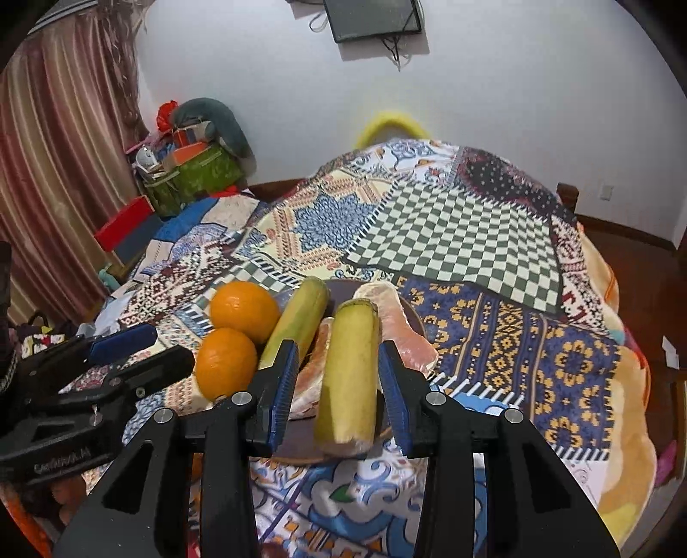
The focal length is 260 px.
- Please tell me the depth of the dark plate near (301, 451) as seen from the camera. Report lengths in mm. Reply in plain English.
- In this image, the depth of the dark plate near (301, 451) is roughly 155 millimeters.
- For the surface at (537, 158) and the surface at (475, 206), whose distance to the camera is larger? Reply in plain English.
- As for the surface at (537, 158) and the surface at (475, 206), the farther away is the surface at (537, 158).
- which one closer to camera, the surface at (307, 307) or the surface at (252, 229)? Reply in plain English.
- Looking at the surface at (307, 307) and the surface at (252, 229), what sits nearer the lens is the surface at (307, 307).
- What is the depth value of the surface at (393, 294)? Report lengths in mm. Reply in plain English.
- The surface at (393, 294) is at a depth of 233 millimeters.
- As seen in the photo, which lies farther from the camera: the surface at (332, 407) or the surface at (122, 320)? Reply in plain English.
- As for the surface at (332, 407) and the surface at (122, 320), the farther away is the surface at (122, 320).
